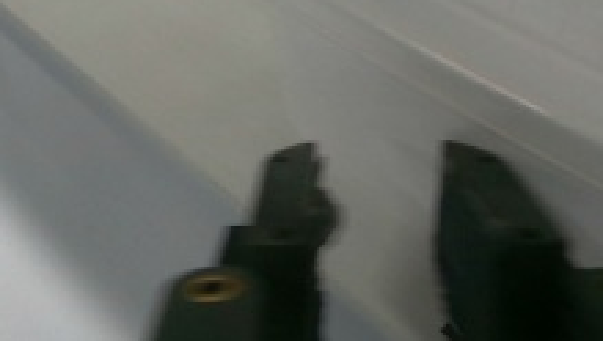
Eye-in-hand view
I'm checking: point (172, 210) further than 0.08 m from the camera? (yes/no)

Yes

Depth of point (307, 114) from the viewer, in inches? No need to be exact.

Point (307, 114) sits 7 in from the camera.

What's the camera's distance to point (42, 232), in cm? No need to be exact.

Relative to the camera, point (42, 232) sits at a depth of 17 cm.

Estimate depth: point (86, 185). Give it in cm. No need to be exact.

Seen from the camera, point (86, 185) lies at a depth of 18 cm.

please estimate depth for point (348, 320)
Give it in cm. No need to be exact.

From where the picture was taken, point (348, 320) is about 15 cm away.

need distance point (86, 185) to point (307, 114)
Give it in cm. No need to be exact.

The segment joining point (86, 185) and point (307, 114) has a length of 7 cm.

